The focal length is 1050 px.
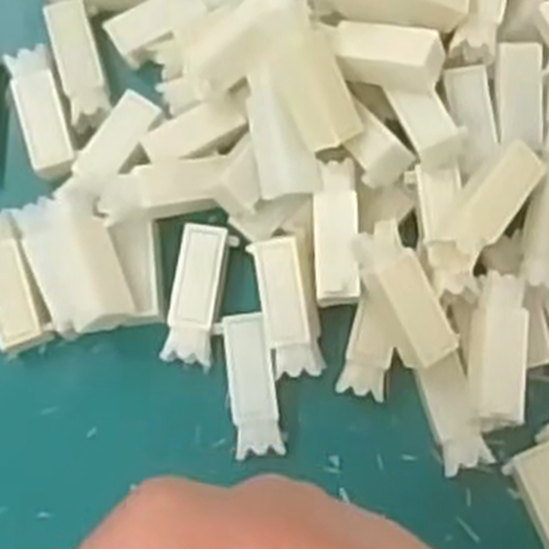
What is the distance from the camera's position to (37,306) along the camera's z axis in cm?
47.9

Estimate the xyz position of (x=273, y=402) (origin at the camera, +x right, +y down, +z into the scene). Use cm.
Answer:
(0.0, 5.6, 46.4)

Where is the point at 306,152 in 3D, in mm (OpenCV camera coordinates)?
(14, -53, 457)

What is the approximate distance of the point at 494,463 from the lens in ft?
1.498

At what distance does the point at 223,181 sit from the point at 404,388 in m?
0.122

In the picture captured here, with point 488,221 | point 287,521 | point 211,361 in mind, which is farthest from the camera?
point 211,361

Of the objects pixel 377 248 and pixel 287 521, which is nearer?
pixel 287 521

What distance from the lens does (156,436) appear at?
0.480m

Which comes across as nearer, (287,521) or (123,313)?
(287,521)

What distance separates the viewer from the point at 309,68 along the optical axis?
0.449m

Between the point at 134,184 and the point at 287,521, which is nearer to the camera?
the point at 287,521

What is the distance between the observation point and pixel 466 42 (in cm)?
45.6

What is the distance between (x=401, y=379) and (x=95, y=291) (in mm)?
140

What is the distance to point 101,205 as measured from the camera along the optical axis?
1.543 feet

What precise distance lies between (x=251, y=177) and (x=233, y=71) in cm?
4.8

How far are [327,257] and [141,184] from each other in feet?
0.288

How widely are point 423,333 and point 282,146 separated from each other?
0.101 m

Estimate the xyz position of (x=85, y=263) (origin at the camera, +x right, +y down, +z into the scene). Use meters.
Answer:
(-0.081, -0.005, 0.461)

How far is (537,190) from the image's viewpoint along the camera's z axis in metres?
0.451

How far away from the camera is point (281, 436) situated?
466mm

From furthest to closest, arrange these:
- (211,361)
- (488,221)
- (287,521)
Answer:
(211,361)
(488,221)
(287,521)

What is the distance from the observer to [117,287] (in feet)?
1.509

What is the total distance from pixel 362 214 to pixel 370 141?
3.6 centimetres
